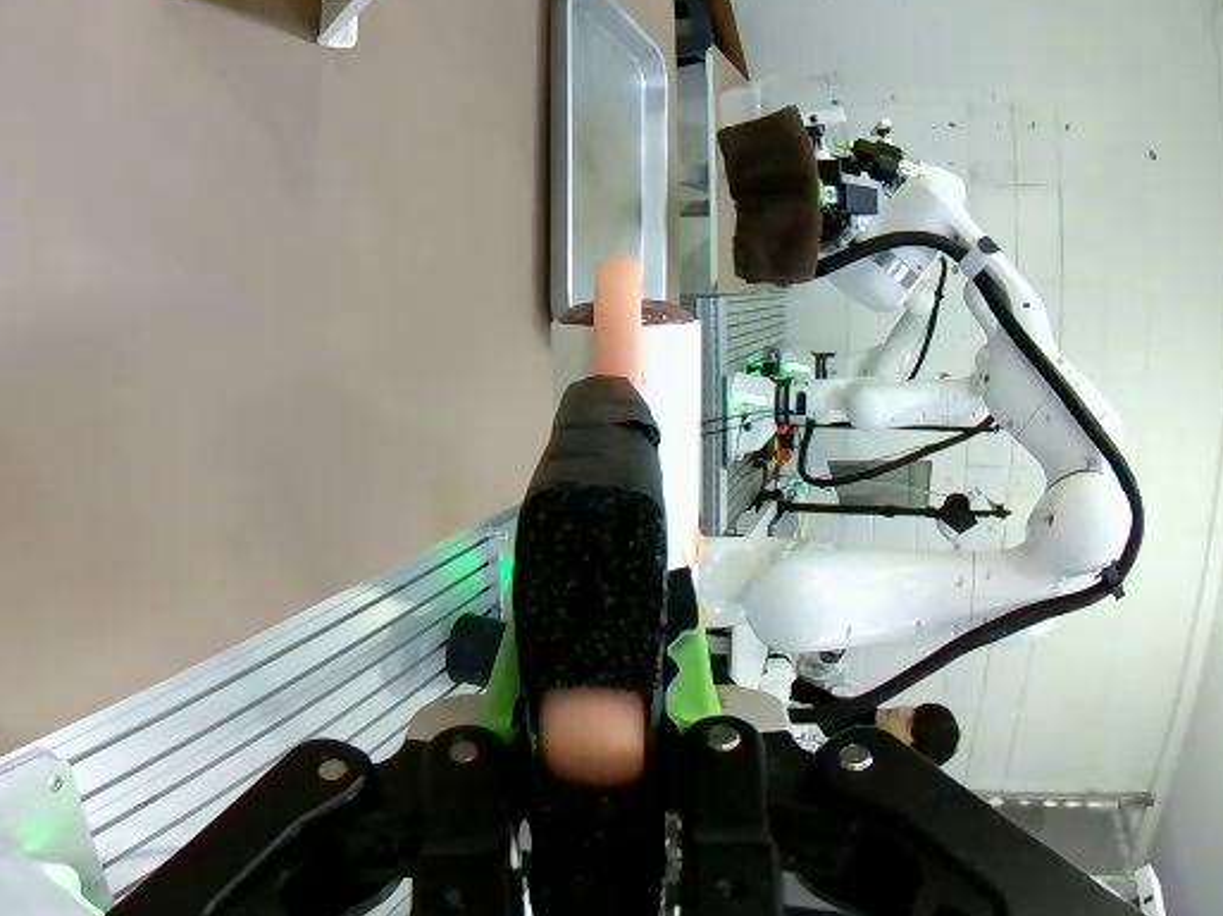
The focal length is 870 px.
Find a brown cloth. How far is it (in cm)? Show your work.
Pixel: (766, 153)
Edge pixels: (763, 118), (784, 284)
Apparent size = sqrt((784 - 763)^2 + (284 - 118)^2) = 167 px
True size: about 15.0 cm
Distance = focal length * true size / apparent size = 870 * 15.0 / 167 = 78.1 cm
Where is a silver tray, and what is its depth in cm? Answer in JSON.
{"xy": [609, 65], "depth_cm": 89.1}
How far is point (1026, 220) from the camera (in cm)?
326.1
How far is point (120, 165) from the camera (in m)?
0.356
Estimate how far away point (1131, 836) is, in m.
3.045
